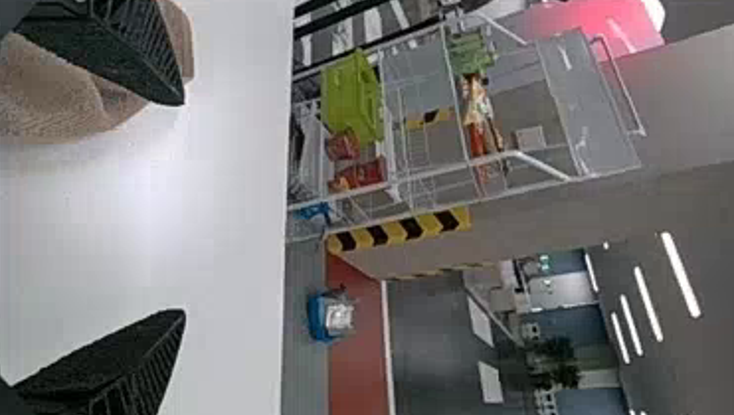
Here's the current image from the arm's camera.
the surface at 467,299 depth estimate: 6.28 meters
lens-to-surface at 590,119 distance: 1.61 meters
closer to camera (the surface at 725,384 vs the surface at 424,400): the surface at 424,400
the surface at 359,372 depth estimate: 2.44 meters
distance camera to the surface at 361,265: 2.71 meters
